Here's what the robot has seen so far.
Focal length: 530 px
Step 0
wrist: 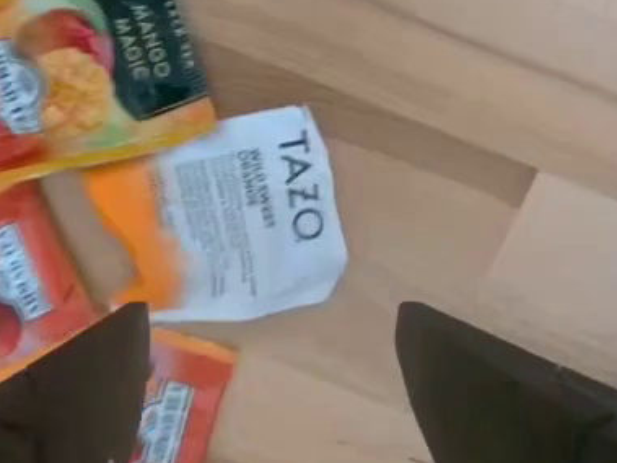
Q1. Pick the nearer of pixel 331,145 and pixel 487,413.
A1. pixel 487,413

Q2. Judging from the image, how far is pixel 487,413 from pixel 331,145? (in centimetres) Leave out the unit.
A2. 10.7

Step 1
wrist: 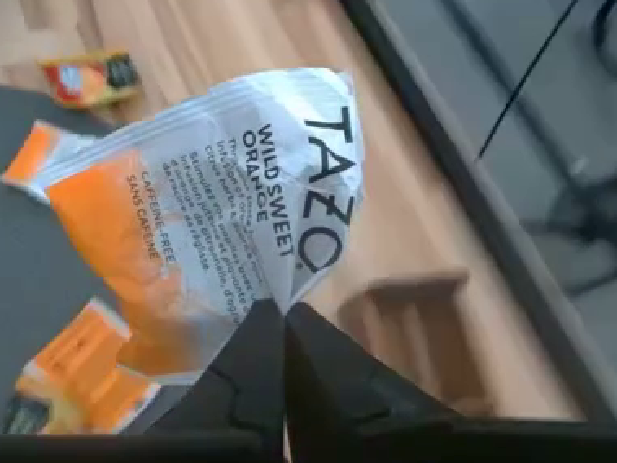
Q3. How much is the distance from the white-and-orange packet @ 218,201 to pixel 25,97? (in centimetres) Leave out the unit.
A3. 37.7

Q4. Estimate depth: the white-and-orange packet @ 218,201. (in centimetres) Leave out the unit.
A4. 10.9

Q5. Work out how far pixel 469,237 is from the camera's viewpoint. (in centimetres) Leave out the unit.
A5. 46.1

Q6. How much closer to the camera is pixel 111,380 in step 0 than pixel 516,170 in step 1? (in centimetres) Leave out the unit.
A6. 152.3

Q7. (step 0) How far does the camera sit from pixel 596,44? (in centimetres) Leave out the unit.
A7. 17.1

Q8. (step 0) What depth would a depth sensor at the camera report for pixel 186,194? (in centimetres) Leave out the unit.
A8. 16.5

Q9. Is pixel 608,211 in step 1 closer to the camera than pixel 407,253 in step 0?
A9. no

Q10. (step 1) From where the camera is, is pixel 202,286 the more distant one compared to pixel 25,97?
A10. no

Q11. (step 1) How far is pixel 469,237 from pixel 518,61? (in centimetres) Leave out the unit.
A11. 152.2

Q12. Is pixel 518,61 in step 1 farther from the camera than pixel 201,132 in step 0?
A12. yes

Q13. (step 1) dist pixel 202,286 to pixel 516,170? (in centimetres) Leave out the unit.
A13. 161.3

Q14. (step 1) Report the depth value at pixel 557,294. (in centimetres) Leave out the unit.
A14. 44.3

